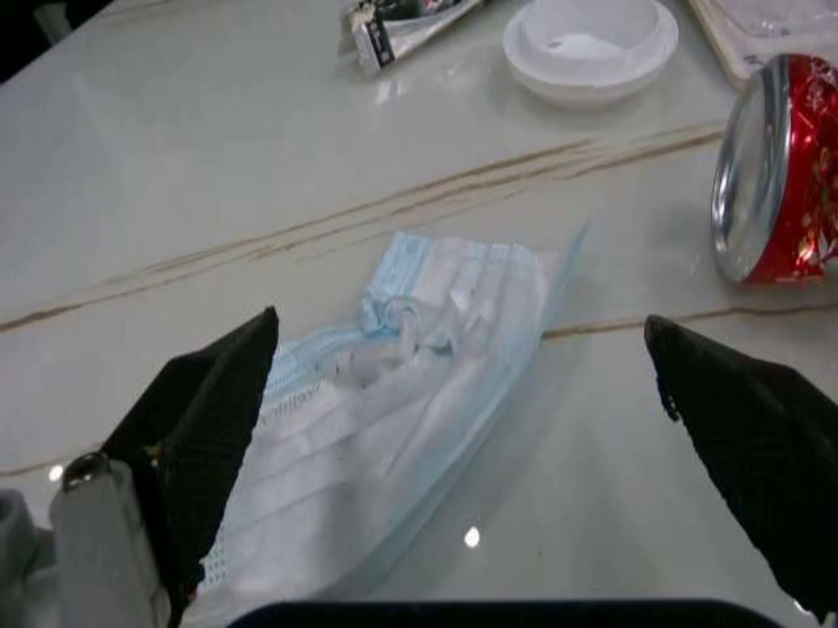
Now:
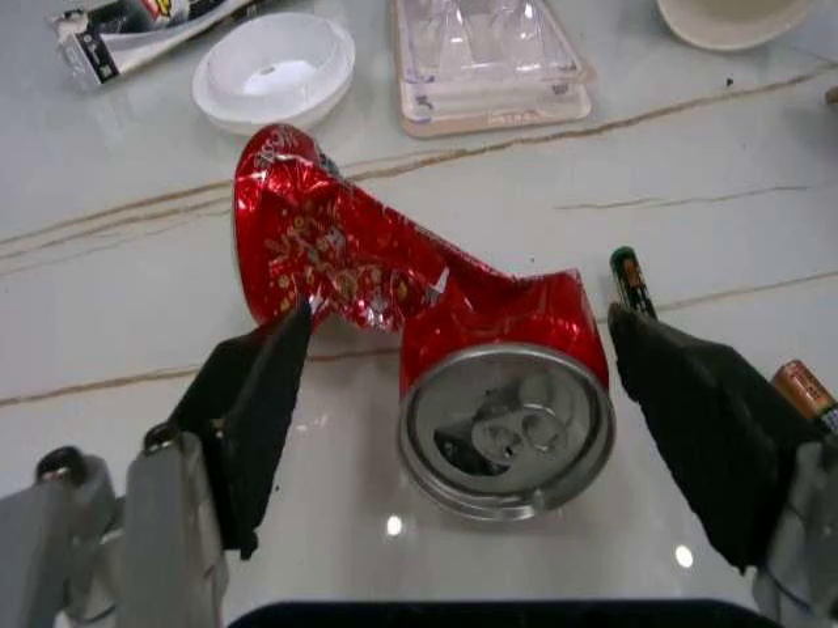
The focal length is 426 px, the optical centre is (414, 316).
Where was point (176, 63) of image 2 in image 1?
[439, 47]
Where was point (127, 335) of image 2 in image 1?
[527, 291]
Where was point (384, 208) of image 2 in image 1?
out of view
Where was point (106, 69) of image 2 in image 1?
[385, 55]
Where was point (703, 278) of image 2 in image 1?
out of view
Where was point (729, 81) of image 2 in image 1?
out of view
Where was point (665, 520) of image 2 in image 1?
out of view
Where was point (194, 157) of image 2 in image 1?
[507, 128]
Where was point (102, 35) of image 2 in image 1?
[384, 23]
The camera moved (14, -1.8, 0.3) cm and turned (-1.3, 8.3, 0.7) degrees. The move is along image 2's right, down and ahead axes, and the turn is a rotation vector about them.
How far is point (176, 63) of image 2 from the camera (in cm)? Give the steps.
In image 1: (439, 47)
Lens distortion: small, but non-square pixels can throw off triangulation
Depth by eye ≈ 29.7 cm
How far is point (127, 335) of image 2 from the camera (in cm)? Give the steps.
In image 1: (527, 291)
Lens distortion: small
With the camera's turn undone = (527, 291) rotated by (1.3, -8.3, -0.7) degrees = (463, 281)
Parallax in x = 463 − 127 = 336 px
Pixels from centre = 463 − 414 = 49 px
Depth = (focal length × move right − pixels from centre × move ahead) ÷ parallax = (426 × 14 − 49 × 0.3) ÷ 336 = (5964 − 14.7) ÷ 336 = 5949.3 ÷ 336 = 17.7 cm
